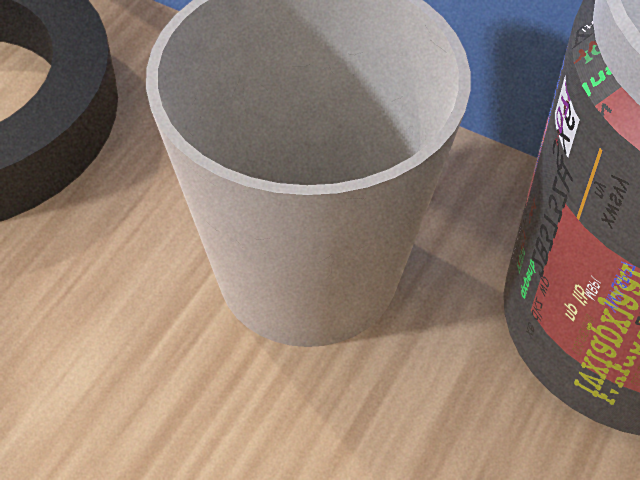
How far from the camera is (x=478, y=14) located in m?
0.338

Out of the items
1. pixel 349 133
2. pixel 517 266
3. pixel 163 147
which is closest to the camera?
pixel 517 266

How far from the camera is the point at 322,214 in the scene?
0.826 feet

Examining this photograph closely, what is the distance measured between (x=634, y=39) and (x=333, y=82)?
119 millimetres

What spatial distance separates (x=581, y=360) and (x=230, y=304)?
4.24 inches

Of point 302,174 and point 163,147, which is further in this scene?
point 163,147

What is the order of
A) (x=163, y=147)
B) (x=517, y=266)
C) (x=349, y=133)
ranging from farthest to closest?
(x=163, y=147) > (x=349, y=133) > (x=517, y=266)

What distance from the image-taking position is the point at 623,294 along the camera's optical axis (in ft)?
0.838

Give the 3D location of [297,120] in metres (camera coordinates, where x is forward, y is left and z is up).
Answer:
(0.328, 0.007, 0.038)

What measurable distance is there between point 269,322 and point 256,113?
0.065 metres

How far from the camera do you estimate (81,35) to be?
0.372 m

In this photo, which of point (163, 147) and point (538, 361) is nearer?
point (538, 361)

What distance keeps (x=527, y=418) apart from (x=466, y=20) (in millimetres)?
131

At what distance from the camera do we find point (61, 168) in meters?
0.353

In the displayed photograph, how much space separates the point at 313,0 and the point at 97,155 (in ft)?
0.367

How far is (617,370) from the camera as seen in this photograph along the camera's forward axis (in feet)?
0.912

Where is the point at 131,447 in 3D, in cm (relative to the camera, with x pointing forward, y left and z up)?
(30.1, 5.5, -6.0)

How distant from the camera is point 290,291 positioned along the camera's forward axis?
0.289 meters

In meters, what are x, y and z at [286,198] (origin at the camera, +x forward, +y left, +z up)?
(0.246, 0.008, 0.010)

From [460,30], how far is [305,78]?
0.063 m

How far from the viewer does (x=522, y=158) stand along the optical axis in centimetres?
37.0

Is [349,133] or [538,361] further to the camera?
[349,133]

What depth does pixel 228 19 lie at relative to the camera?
11.56 inches
